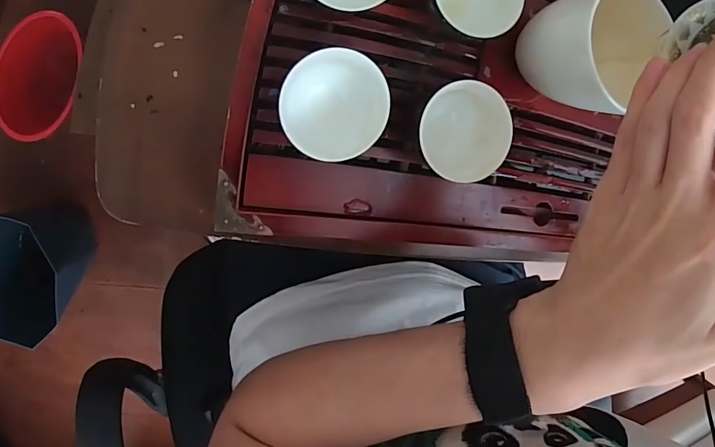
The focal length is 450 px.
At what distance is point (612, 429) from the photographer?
10.65 inches

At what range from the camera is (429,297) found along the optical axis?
385 millimetres

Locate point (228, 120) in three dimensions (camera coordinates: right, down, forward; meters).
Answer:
(-0.073, -0.055, 0.234)

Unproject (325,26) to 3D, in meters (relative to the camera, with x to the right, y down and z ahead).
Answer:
(-0.023, -0.111, 0.237)

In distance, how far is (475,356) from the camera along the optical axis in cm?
18.7

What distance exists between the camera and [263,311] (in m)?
0.388

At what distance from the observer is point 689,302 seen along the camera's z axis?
0.133m

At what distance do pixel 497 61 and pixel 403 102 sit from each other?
0.066 metres

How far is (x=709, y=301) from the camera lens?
0.420 ft

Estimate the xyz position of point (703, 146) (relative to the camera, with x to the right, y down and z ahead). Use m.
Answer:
(0.128, -0.032, 0.130)

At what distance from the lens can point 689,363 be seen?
0.135m

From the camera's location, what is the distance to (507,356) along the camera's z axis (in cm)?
17.7

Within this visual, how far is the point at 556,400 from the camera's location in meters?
0.168
